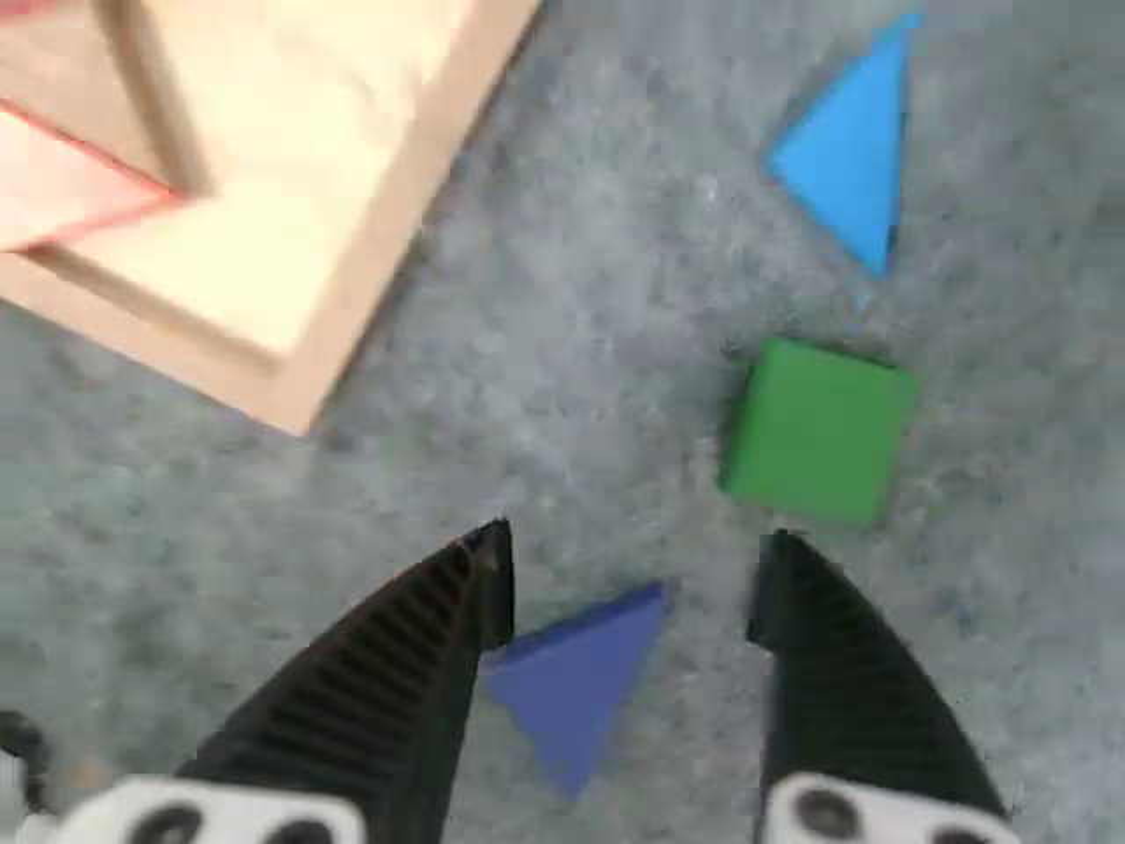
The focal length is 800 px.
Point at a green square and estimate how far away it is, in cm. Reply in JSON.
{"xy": [821, 417], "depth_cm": 17.6}
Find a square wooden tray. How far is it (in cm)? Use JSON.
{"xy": [329, 113], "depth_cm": 15.2}
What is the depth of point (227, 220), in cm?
15.7
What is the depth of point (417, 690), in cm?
9.3
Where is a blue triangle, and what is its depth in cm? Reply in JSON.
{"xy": [837, 159], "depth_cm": 15.7}
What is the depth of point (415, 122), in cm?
14.8
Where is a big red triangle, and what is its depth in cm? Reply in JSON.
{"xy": [64, 189], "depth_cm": 14.6}
